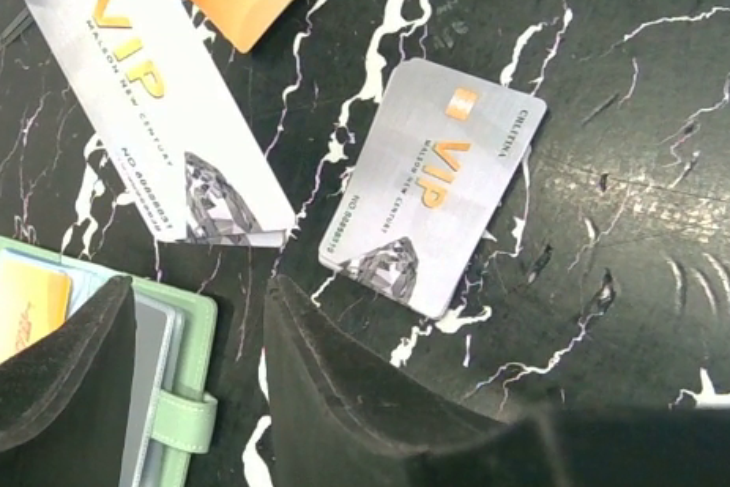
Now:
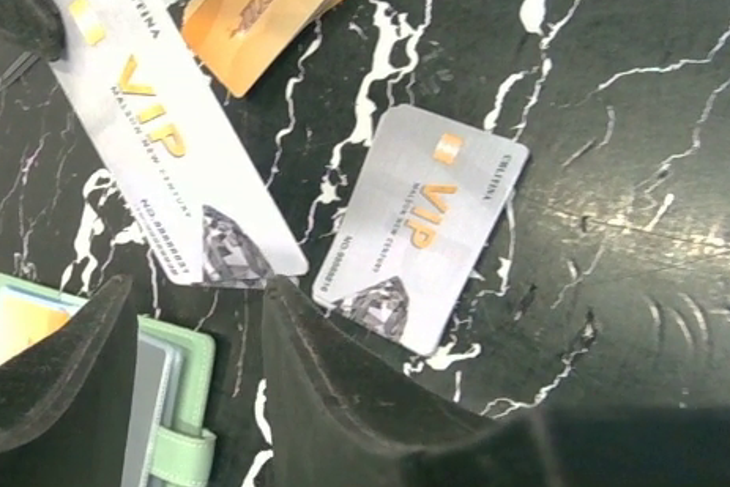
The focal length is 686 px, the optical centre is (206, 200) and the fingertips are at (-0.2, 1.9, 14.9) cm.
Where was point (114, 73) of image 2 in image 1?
[88, 4]
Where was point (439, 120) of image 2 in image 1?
[452, 74]
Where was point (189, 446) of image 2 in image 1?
[191, 411]
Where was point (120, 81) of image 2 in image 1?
[95, 13]
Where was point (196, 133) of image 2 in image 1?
[175, 71]
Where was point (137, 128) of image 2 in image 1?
[115, 66]
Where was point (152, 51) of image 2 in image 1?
out of view
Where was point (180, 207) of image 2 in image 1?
[161, 155]
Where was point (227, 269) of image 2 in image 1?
[211, 223]
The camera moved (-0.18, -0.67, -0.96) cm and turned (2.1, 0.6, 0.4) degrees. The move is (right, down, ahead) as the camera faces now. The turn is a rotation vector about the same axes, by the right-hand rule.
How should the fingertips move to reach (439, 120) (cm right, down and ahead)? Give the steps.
In image 1: (452, 74)
Lens distortion: small
With the camera's turn undone = (452, 74) rotated by (-2.1, -0.6, -0.4) degrees = (442, 99)
Parallax in y = 99 − 120 = -21 px
Pixels from centre = 99 − 200 = -101 px
Depth = (focal length × move down − pixels from centre × move ahead) ÷ parallax = (686 × (-0.67) − (-101) × (-0.96)) ÷ (-21) = (-459.62 − 96.96) ÷ (-21) = -556.58 ÷ (-21) = 26.5 cm
Right of the camera = (x − centre x) × depth ÷ focal length = (439 − 206) × 26.5 ÷ 686 = 9.0 cm
Down from the camera = (y − centre y) × depth ÷ focal length = (120 − 200) × 26.5 ÷ 686 = -3.1 cm
Offset = (right, down, depth) − fingertips = (9.0, -3.1, 26.5) − (-0.2, 1.9, 14.9) = (9.2, -5.0, 11.6) cm
Between the fingers? no
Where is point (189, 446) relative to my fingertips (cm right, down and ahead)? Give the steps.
In image 1: (191, 411)
Lens distortion: small
With the camera's turn undone = (191, 411) rotated by (-2.1, -0.6, -0.4) degrees = (185, 439)
Parallax in y = 439 − 446 = -7 px, too small to triangulate
Depth by eye ≈ 29.7 cm
Right of the camera = (x − centre x) × depth ÷ focal length = (189 − 206) × 29.7 ÷ 686 = -0.7 cm
Down from the camera = (y − centre y) × depth ÷ focal length = (446 − 200) × 29.7 ÷ 686 = 10.7 cm
Offset = (right, down, depth) − fingertips = (-0.7, 10.7, 29.7) − (-0.2, 1.9, 14.9) = (-0.5, 8.8, 14.8) cm
Between the fingers? no
